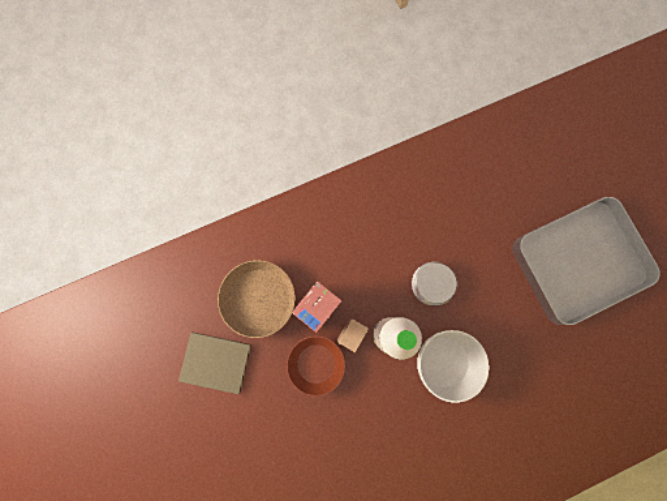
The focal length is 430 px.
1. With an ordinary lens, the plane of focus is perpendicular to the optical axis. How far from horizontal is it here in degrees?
9°
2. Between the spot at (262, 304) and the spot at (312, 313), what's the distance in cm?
19.7 centimeters
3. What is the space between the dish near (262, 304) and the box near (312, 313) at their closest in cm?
1.0 centimeters
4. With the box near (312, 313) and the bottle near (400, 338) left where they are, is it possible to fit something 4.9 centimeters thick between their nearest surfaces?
yes
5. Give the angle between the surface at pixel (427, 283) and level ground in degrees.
0°
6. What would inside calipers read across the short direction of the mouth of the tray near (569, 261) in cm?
18.8 centimeters
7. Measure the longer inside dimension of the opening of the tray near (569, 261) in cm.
22.5 centimeters
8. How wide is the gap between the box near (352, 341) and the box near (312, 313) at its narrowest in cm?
3.4 centimeters
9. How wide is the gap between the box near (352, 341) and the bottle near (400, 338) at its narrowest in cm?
1.9 centimeters
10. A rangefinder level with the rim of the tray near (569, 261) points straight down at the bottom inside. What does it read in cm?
3.3 centimeters
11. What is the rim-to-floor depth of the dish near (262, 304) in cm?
3.8 centimeters
